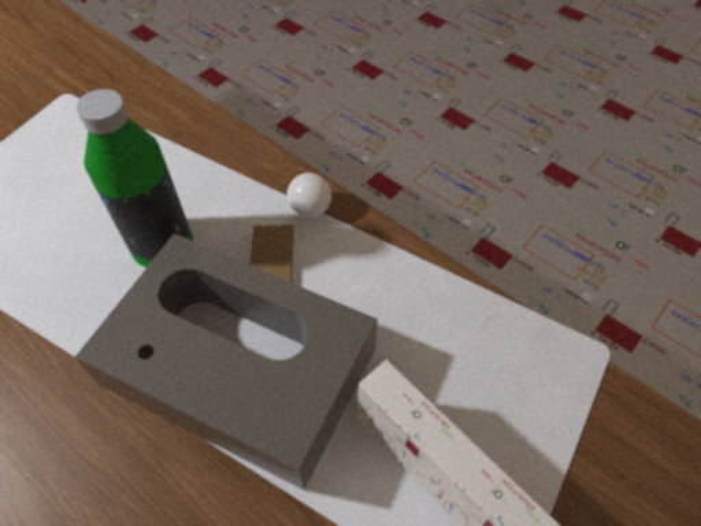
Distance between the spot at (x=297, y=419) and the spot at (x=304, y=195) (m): 0.208 meters
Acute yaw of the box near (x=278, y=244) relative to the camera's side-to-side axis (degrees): 89 deg
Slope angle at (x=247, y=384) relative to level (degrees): 0 deg
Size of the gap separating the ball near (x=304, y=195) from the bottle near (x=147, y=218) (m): 0.090 meters
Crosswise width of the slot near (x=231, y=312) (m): 0.040 meters
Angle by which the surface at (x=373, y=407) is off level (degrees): 89 deg
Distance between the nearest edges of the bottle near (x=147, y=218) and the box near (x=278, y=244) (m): 0.054 meters
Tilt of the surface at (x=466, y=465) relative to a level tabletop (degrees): 0 deg
